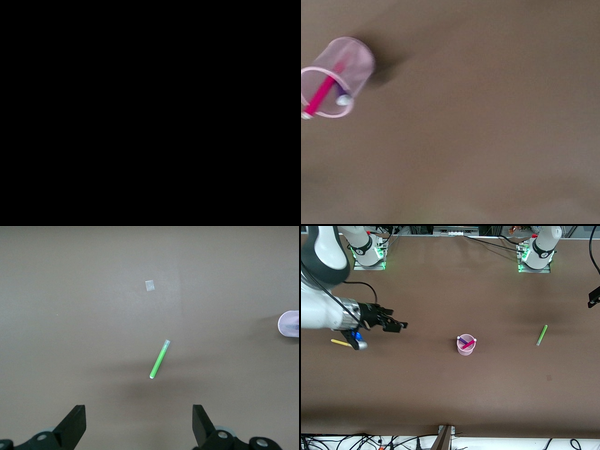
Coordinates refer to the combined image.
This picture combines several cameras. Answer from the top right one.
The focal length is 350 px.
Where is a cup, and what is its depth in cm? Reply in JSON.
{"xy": [333, 77], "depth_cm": 49.3}
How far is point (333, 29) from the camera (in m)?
0.548
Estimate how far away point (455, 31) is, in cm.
49.4
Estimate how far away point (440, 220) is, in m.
0.804
